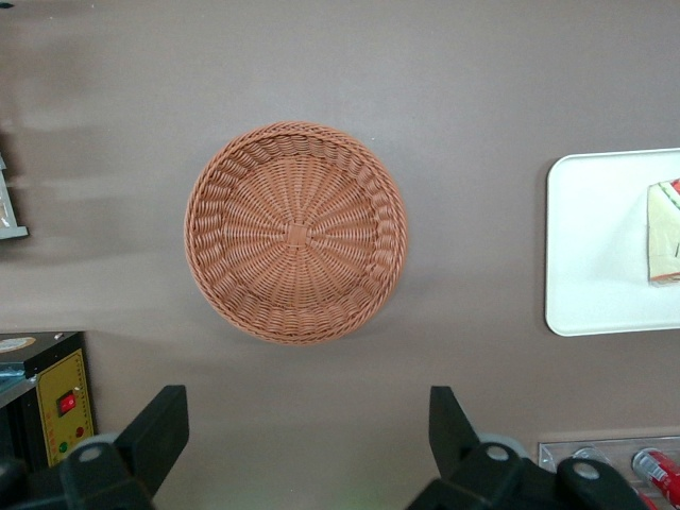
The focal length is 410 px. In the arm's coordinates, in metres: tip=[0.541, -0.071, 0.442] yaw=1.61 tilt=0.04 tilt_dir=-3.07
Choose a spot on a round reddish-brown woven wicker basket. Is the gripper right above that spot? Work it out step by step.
Round reddish-brown woven wicker basket: at (295, 222)
Spot straight below the gripper: (333, 258)
Error right in the picture: about -0.051 m
Error up in the picture: about 0.052 m
Picture right, in the arm's axes = (cos(yaw), sin(yaw)) = (cos(1.61), sin(1.61)) = (-0.039, 0.999)
Picture up, in the arm's axes = (-sin(yaw), cos(yaw)) = (-0.999, -0.039)
Move = error right * picture right + error up * picture up = -0.051 * (-0.039, 0.999) + 0.052 * (-0.999, -0.039) = (-0.050, -0.053) m
Target = tip + move = (0.541, -0.071) + (-0.050, -0.053) = (0.491, -0.124) m
Distance to move = sqrt((-0.050)^2 + (-0.053)^2) = 0.073 m
Lined up (within 0.02 m)? 0.073 >= 0.02, so no
